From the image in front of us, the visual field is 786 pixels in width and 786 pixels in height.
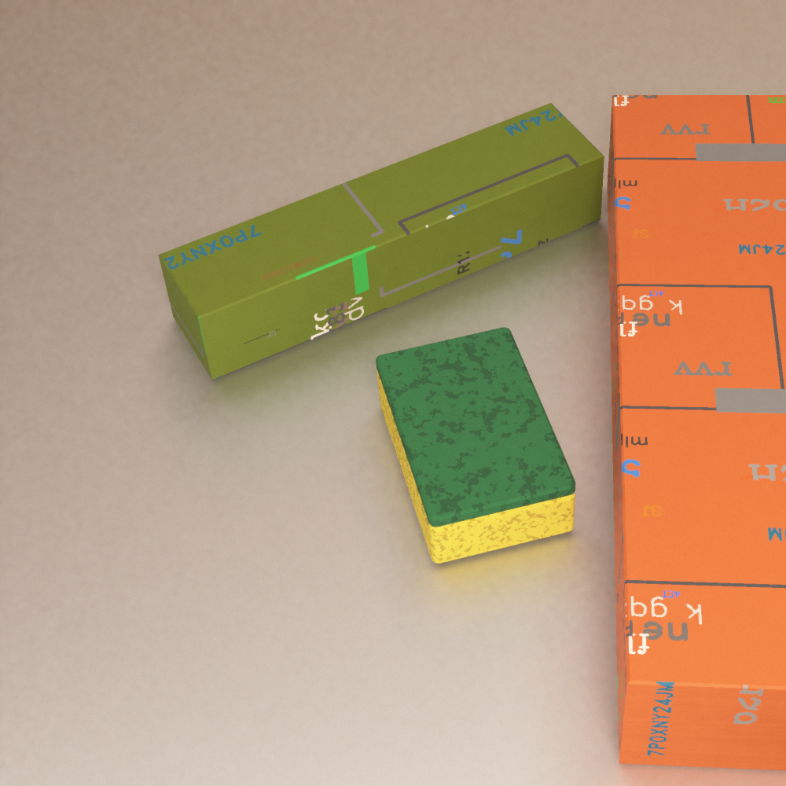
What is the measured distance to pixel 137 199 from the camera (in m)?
0.738

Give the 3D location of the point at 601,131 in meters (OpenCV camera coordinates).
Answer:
(0.103, -0.129, 0.751)

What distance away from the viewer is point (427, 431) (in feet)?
1.935

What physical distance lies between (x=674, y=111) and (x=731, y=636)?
272mm

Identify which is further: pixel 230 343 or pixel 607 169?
pixel 607 169

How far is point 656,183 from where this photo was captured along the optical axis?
2.104 ft

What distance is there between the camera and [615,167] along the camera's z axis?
0.651 meters

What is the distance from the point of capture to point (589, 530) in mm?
591

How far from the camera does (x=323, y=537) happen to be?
0.596m

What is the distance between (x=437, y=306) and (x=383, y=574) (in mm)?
145

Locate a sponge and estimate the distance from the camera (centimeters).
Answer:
[475,445], 58.4 centimeters

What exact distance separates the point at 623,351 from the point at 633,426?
0.037 metres

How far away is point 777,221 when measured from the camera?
62.1 centimetres

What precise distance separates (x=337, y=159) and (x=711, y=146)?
0.190 meters

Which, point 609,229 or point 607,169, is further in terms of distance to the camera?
point 607,169

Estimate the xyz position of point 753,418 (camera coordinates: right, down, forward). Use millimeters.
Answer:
(131, 9, 553)

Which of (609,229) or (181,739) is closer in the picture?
(181,739)

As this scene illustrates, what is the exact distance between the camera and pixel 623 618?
0.512 meters
